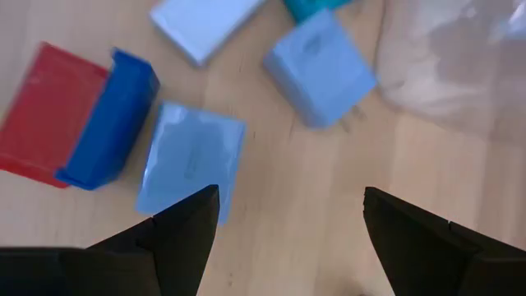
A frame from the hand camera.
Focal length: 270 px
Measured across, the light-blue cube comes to 4.9 centimetres.
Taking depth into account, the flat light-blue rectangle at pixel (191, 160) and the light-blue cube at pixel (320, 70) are 8.5 centimetres apart.
